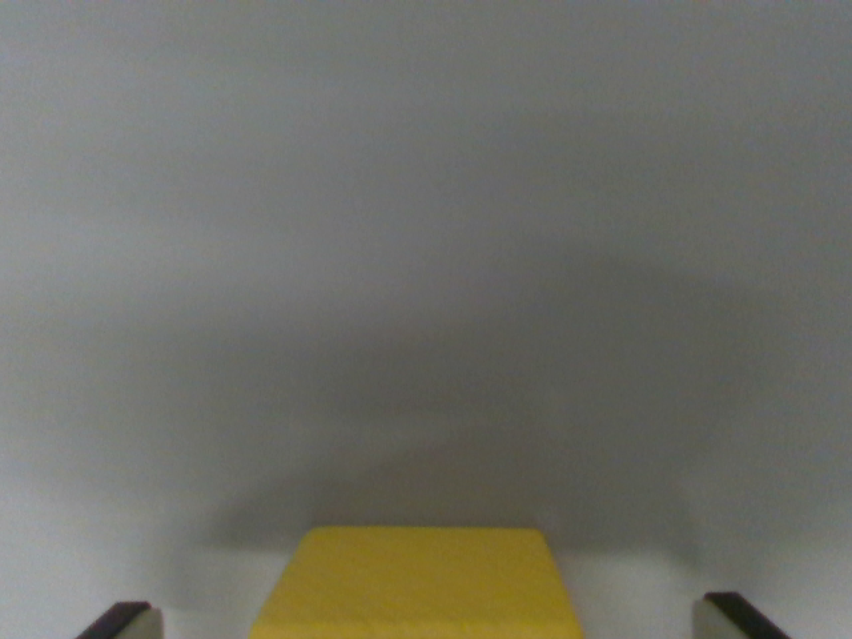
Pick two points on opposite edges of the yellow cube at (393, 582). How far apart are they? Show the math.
Real size ≈ 4.1 cm
Edge pixels: (277, 582), (562, 582)
Size in the image = 562 − 277 = 285 px
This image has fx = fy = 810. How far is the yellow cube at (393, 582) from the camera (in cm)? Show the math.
Distance = focal length × real size / size in the image = 810 × 4.1 / 285 = 11.7 cm
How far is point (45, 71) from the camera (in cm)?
14.2
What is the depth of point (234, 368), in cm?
14.5
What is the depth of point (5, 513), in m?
0.15
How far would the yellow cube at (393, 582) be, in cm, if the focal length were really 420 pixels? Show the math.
Distance = focal length × real size / size in the image = 420 × 4.1 / 285 = 6.0 cm
